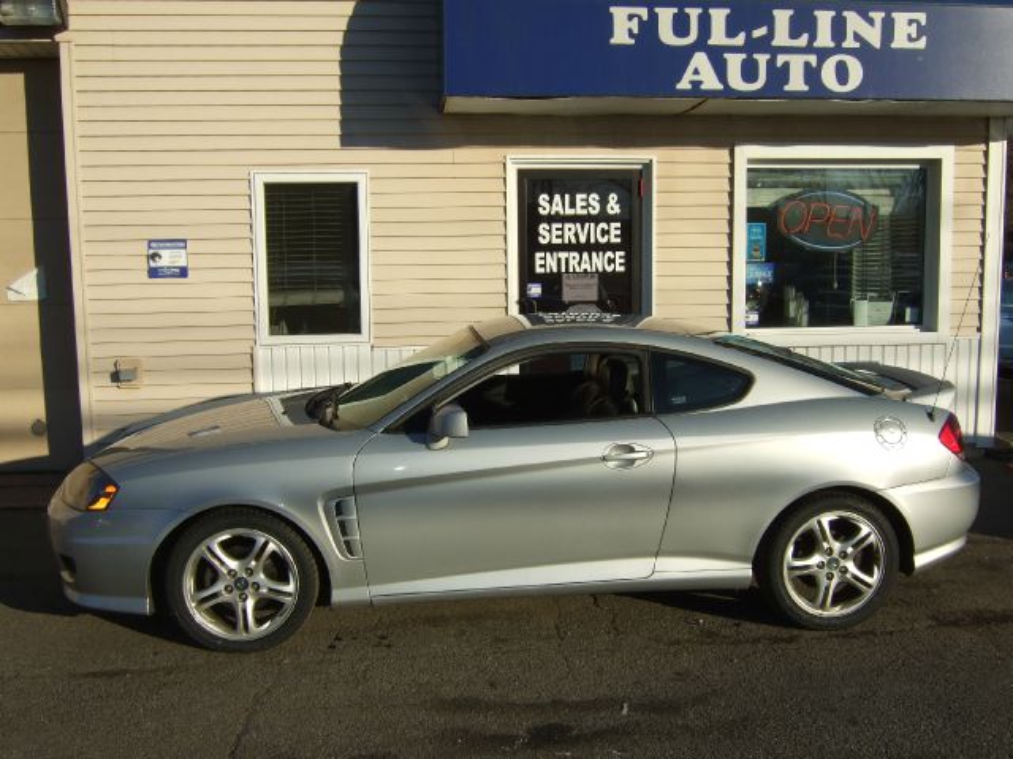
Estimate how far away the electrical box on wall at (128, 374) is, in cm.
796.9
